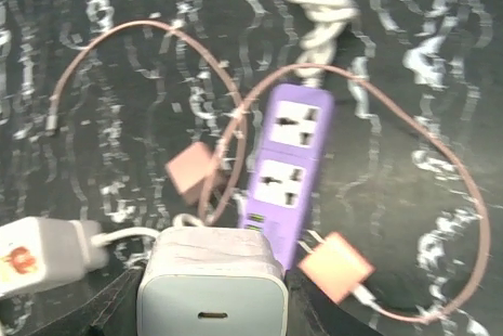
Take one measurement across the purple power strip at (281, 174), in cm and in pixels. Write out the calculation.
Physical size ≈ 5.1 cm
Edges: (255, 168), (315, 182)
Size in the image = √((315 − 255)² + (182 − 168)²) = 62 px
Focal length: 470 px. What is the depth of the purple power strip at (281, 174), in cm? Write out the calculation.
Depth = focal length × physical size ÷ size in the image = 470 × 5.1 ÷ 62 = 38.7 cm
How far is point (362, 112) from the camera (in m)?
0.393
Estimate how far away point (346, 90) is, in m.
0.397
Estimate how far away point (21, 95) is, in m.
0.505
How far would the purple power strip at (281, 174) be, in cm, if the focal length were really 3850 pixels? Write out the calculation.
Depth = focal length × physical size ÷ size in the image = 3850 × 5.1 ÷ 62 = 316.7 cm
